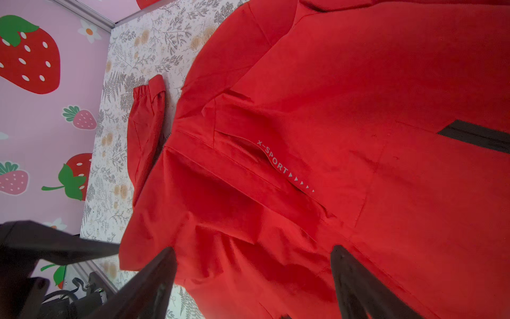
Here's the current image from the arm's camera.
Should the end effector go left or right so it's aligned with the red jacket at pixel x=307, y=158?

right

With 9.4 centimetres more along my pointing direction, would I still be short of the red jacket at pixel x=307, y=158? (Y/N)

Y

